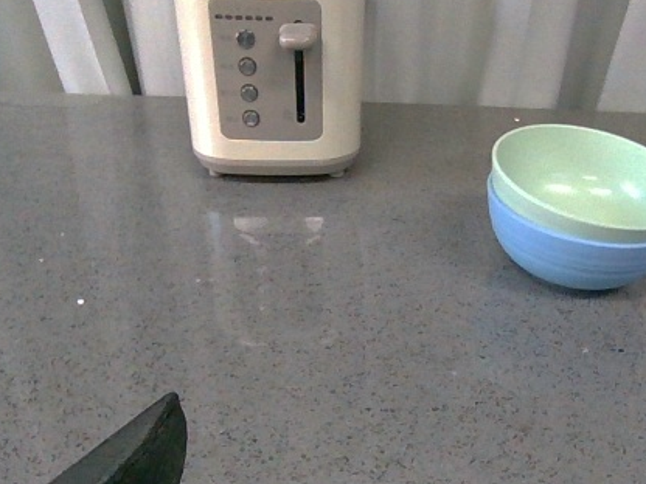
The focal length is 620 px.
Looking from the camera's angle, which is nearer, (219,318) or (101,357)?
(101,357)

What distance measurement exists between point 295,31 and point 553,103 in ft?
1.406

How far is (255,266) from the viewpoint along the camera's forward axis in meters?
0.441

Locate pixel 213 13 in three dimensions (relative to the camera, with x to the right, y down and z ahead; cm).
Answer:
(-8.1, -17.2, 48.8)

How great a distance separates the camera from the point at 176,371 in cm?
34.4

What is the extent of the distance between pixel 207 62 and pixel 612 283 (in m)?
0.346

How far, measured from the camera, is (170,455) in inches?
3.66

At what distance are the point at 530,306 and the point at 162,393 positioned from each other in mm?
232

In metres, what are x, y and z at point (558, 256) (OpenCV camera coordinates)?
(0.147, 0.009, 0.375)

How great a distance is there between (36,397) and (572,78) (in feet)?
2.324

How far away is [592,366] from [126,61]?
0.679 metres

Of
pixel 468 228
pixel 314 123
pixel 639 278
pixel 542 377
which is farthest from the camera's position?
pixel 314 123

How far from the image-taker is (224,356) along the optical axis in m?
0.355

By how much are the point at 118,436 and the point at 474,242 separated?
407 millimetres

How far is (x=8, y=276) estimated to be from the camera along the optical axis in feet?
1.417

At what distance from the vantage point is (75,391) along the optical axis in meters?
0.331

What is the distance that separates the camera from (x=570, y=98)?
789 mm

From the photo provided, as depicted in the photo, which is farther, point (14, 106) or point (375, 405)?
point (14, 106)

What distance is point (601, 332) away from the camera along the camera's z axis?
14.47 inches

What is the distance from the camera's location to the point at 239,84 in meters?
0.513

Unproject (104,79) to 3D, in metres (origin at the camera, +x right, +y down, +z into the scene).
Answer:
(-0.261, -0.194, 0.788)

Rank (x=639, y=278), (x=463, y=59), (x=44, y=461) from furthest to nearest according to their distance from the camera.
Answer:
1. (x=463, y=59)
2. (x=639, y=278)
3. (x=44, y=461)
